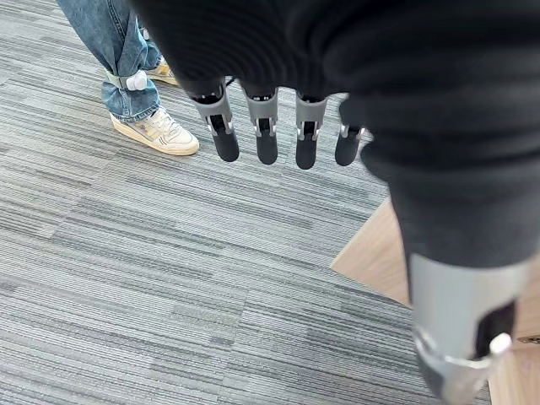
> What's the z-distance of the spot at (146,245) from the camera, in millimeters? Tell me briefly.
The spot at (146,245) appears at a camera distance of 564 mm.
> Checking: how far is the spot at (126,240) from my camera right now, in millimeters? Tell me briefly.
The spot at (126,240) lies at roughly 562 mm from the camera.
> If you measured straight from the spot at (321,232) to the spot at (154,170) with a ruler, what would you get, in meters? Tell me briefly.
Between the spot at (321,232) and the spot at (154,170), the distance is 0.453 m.
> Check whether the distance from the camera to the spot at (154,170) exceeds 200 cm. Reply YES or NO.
NO
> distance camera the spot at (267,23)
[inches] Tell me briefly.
The spot at (267,23) has a depth from the camera of 2.6 in.
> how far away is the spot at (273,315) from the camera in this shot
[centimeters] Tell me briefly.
In this image, the depth of the spot at (273,315) is roughly 52.0 cm.
